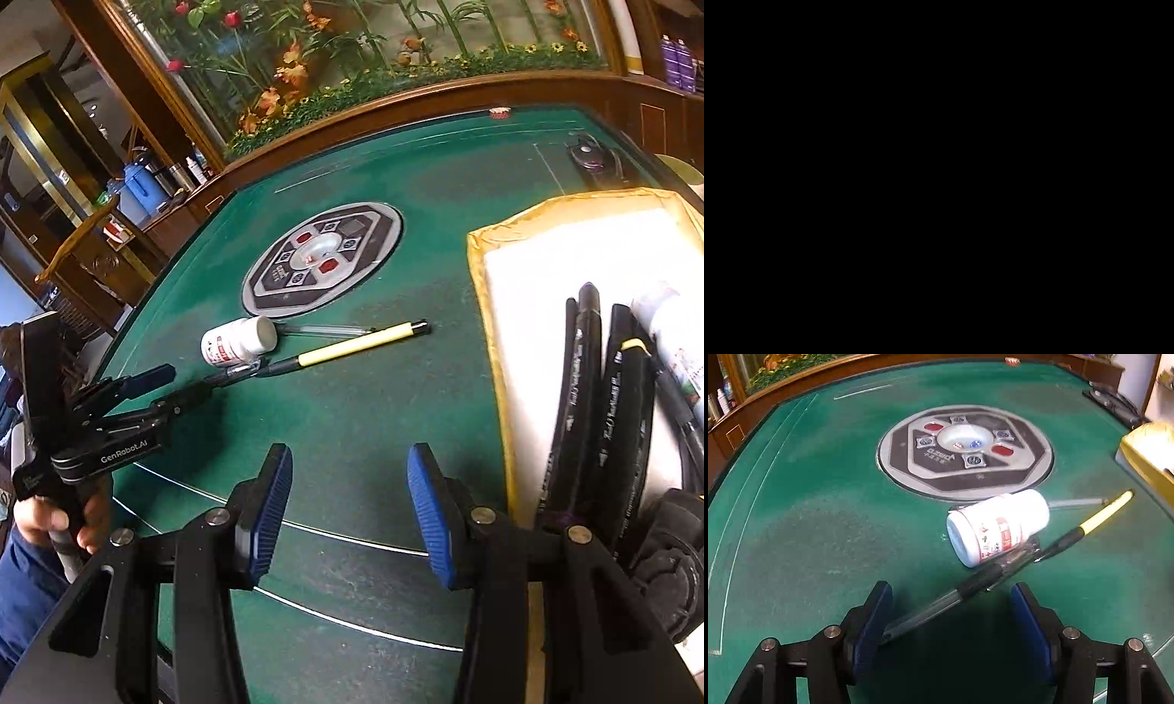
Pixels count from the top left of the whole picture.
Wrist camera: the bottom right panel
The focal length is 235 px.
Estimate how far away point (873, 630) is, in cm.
8.2
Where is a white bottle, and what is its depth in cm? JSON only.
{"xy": [996, 528], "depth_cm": 13.0}
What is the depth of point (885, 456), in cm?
23.2
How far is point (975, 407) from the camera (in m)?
0.304
